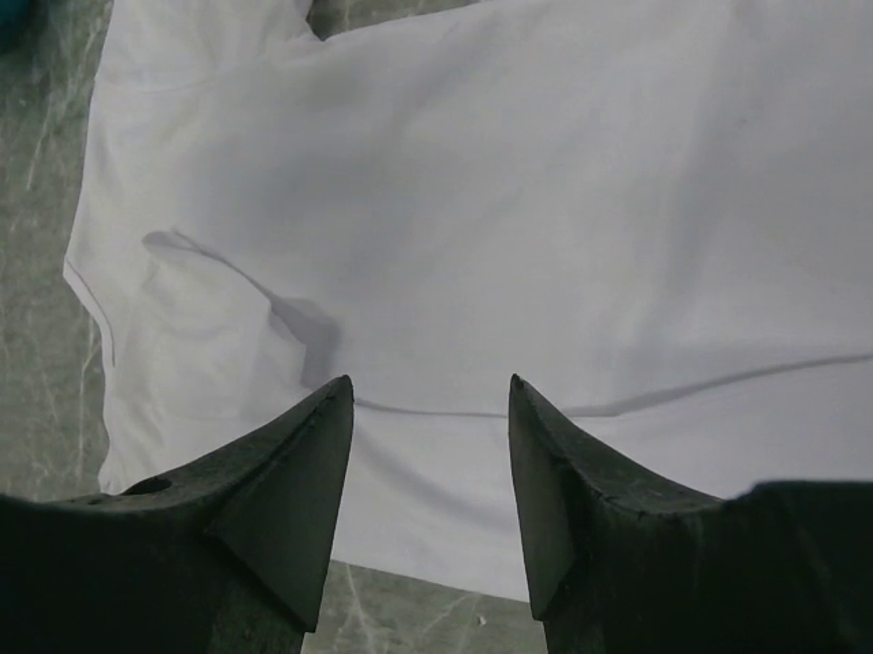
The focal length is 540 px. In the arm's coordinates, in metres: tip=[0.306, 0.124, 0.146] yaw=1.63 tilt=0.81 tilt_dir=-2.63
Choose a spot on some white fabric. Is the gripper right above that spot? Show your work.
White fabric: at (602, 200)
Where the gripper would land: (553, 321)
Offset right in the picture ≈ 0.022 m
Offset up in the picture ≈ 0.059 m
Picture right, in the arm's axes = (cos(yaw), sin(yaw)) = (cos(1.63), sin(1.63)) = (-0.059, 0.998)
Picture up, in the arm's axes = (-sin(yaw), cos(yaw)) = (-0.998, -0.059)
Move = offset right × picture right + offset up × picture up = 0.022 × (-0.059, 0.998) + 0.059 × (-0.998, -0.059) = (-0.060, 0.018) m
Goal = tip + move = (0.306, 0.124) + (-0.060, 0.018) = (0.246, 0.142) m
Length of the move = √((-0.060)² + 0.018²) = 0.063 m
Lined up (within 0.02 m)? 0.063 ≥ 0.02, so no
